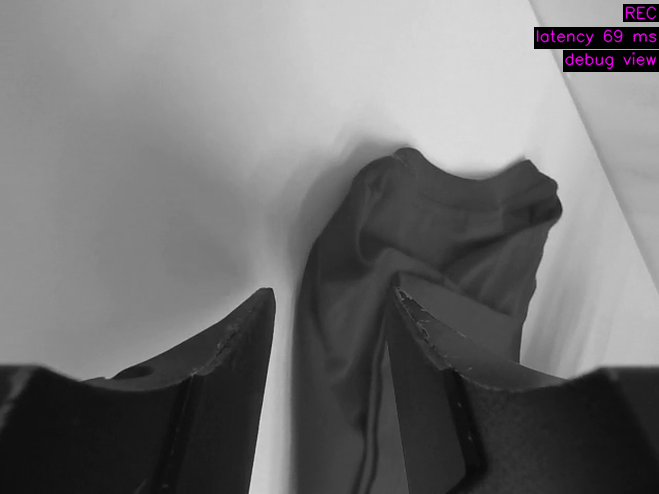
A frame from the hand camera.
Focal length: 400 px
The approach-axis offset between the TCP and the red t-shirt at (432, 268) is 43 millimetres.
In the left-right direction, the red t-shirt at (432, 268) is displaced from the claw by 55 millimetres right.
